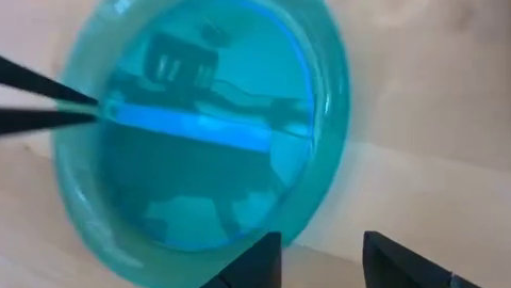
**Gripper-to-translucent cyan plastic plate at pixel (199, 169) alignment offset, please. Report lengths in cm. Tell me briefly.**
About 5.2 cm to the left and 0.7 cm up.

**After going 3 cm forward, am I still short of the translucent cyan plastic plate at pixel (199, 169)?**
yes

